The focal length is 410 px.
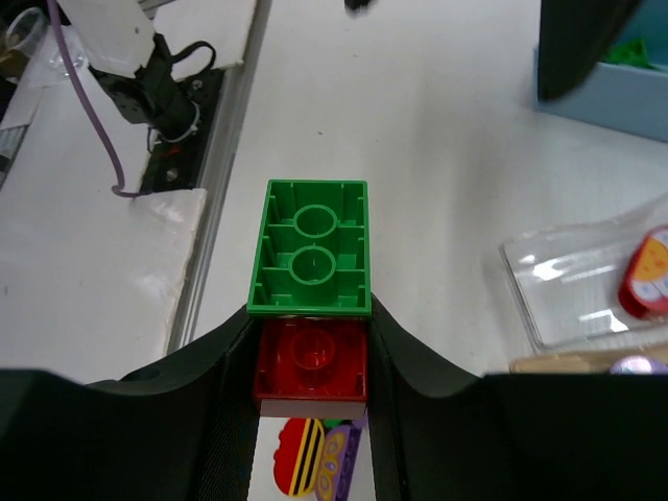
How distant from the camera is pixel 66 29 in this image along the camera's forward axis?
0.719 metres

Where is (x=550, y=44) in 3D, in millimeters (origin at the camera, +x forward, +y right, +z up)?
(135, 72, 71)

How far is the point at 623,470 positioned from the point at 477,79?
18.12 inches

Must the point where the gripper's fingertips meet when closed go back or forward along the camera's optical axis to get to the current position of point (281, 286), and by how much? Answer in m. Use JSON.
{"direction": "back", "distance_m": 0.034}

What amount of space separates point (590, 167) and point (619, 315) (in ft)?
0.425

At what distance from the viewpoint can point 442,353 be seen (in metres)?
0.343

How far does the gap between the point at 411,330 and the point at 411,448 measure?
308mm

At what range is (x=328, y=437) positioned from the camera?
12.76 inches

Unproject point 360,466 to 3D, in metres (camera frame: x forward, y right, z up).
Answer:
(0.337, 0.022, -0.174)

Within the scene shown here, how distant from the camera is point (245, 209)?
1.597 ft

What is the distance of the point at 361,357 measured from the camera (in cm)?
11.5

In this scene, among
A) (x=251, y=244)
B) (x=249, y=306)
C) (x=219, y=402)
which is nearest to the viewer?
(x=219, y=402)

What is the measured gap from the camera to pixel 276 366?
114mm

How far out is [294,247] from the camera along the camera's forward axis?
125 millimetres

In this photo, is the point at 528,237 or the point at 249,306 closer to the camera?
the point at 249,306

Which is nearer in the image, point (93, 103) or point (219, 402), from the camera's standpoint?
point (219, 402)

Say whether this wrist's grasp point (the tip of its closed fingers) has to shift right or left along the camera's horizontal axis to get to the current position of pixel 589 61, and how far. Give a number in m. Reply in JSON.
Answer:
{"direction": "right", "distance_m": 0.084}

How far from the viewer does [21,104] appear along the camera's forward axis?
0.836m

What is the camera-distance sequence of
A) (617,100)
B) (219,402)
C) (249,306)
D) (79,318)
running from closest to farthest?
(219,402)
(249,306)
(617,100)
(79,318)

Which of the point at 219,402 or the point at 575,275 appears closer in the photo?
the point at 219,402

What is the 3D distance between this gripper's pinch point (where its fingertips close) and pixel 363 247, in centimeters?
4.0

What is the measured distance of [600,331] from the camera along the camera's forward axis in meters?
0.304

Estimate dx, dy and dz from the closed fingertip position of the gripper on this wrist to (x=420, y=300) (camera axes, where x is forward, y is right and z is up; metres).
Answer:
(0.217, 0.083, -0.022)

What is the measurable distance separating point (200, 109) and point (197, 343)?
545 millimetres

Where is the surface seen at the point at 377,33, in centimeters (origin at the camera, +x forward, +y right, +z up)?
(50.4, 5.3, 27.7)

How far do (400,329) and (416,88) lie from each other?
1.335 ft

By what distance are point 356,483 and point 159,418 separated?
32.8 cm
